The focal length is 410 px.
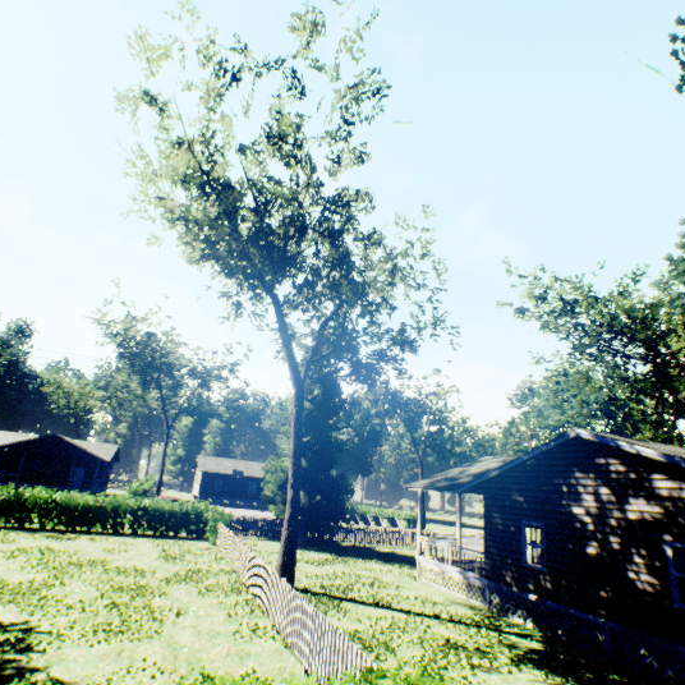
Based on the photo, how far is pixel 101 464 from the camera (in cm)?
4970

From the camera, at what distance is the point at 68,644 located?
28.8 ft

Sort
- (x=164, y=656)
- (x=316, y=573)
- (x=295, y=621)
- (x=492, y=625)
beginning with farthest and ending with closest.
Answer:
(x=316, y=573) → (x=492, y=625) → (x=295, y=621) → (x=164, y=656)

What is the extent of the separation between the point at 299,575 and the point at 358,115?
19.4 meters

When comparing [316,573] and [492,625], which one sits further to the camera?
[316,573]

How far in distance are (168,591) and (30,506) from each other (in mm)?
16143

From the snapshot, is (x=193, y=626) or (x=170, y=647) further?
(x=193, y=626)

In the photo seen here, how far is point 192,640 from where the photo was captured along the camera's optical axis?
984cm

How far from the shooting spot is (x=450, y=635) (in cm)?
1261

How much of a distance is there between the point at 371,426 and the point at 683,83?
68.8 m

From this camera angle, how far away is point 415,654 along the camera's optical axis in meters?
10.7

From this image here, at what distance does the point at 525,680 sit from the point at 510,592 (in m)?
6.12

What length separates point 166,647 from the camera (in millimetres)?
9297

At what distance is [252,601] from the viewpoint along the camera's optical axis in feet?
44.6

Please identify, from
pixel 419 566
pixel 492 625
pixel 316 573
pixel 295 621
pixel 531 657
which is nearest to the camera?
pixel 295 621

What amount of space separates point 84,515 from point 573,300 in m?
39.5

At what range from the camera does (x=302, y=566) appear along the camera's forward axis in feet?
67.2

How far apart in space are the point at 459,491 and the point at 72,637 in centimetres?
1505

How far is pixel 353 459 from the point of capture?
260 feet

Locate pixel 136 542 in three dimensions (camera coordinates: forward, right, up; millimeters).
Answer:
(21885, -11631, -11245)

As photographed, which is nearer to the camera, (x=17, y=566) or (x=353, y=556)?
(x=17, y=566)

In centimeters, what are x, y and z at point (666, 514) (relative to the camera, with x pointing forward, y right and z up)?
(1166, 892, -479)

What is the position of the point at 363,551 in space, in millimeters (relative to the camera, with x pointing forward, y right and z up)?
(28037, 1375, -14597)
